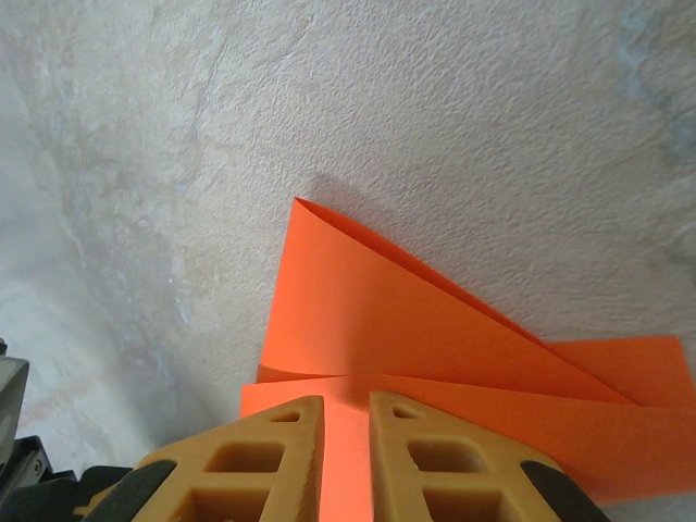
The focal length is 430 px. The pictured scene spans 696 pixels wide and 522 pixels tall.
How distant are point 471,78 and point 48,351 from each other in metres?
0.32

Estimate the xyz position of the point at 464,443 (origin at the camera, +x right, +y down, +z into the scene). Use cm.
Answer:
(2.0, 3.0, 7.0)

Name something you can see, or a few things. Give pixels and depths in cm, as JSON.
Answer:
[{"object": "paper", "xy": [369, 315], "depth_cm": 8.9}]

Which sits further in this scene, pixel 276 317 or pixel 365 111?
pixel 276 317

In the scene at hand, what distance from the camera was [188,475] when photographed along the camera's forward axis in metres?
0.06

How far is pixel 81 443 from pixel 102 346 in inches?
6.73

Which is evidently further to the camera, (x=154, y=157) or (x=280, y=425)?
(x=154, y=157)

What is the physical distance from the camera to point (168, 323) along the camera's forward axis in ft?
0.50

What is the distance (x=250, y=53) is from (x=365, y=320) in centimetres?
5.9

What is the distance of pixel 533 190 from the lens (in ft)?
0.20

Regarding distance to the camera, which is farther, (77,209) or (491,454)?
(77,209)

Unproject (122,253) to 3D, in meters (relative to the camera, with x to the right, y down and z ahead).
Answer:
(-0.081, -0.002, 0.155)

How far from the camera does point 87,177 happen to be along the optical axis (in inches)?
5.92

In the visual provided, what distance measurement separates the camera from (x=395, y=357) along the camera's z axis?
88 mm

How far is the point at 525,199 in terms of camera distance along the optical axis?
2.50 inches

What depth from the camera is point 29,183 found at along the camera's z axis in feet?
0.61

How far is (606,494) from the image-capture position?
6.6 cm

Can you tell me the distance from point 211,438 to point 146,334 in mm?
113
